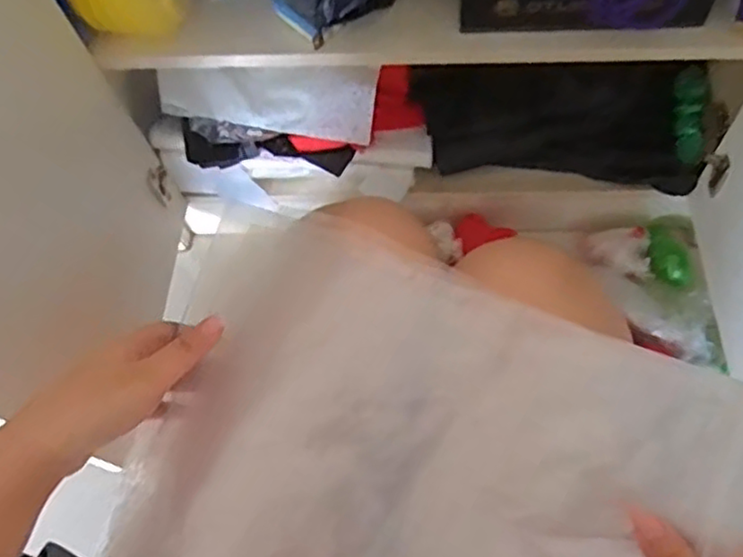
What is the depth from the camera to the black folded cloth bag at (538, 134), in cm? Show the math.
Edge pixels: (433, 165), (702, 165)
Physical size across the view ≈ 33.7 cm
Size in pixels = 702 − 433 = 269 px
Focal length ≈ 680 px
Distance from the camera = focal length × physical size / size in pixels = 680 × 33.7 / 269 = 85.2 cm
